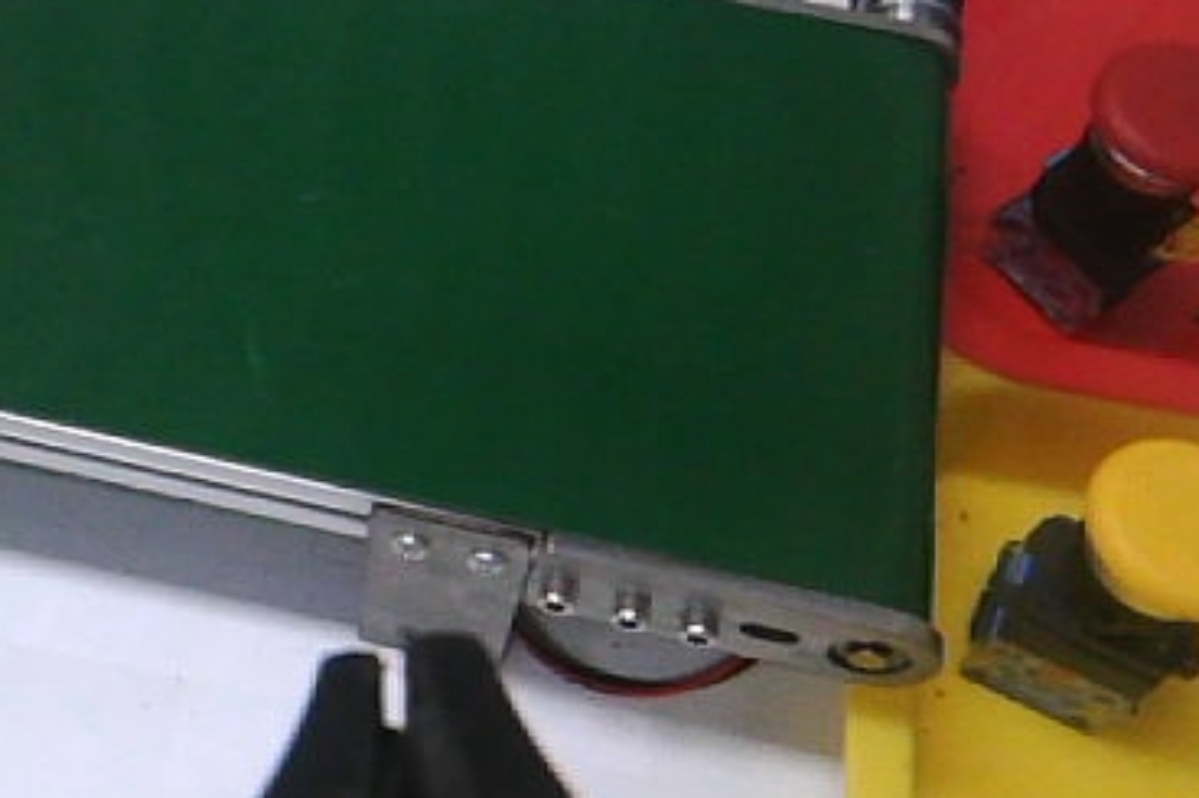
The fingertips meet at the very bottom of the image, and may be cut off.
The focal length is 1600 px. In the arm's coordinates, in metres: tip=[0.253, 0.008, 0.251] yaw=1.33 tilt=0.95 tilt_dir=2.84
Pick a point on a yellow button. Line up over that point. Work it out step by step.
Yellow button: pixel (1184, 532)
Going straight down, the gripper lands: below the picture
Gap right in the picture ≈ 0.160 m
Gap up in the picture ≈ 0.101 m
Picture right, in the arm's axes = (cos(yaw), sin(yaw)) = (cos(1.33), sin(1.33)) = (0.238, 0.971)
Picture up, in the arm's axes = (-sin(yaw), cos(yaw)) = (-0.971, 0.238)
Move = gap right × picture right + gap up × picture up = 0.160 × (0.238, 0.971) + 0.101 × (-0.971, 0.238) = (-0.060, 0.179) m
Goal = tip + move = (0.253, 0.008) + (-0.060, 0.179) = (0.193, 0.187) m
Length of the move = √((-0.060)² + 0.179²) = 0.189 m
Lined up before the move (within 0.02 m)? 0.189 ≥ 0.02, so no
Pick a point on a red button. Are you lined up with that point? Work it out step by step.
Red button: pixel (1174, 109)
Going straight down, the gripper lands: below the picture
Gap right in the picture ≈ 0.184 m
Gap up in the picture ≈ 0.203 m
Picture right, in the arm's axes = (cos(yaw), sin(yaw)) = (cos(1.33), sin(1.33)) = (0.238, 0.971)
Picture up, in the arm's axes = (-sin(yaw), cos(yaw)) = (-0.971, 0.238)
Move = gap right × picture right + gap up × picture up = 0.184 × (0.238, 0.971) + 0.203 × (-0.971, 0.238) = (-0.153, 0.227) m
Goal = tip + move = (0.253, 0.008) + (-0.153, 0.227) = (0.100, 0.235) m
Length of the move = √((-0.153)² + 0.227²) = 0.274 m
Lined up (within 0.02 m)? 0.274 ≥ 0.02, so no
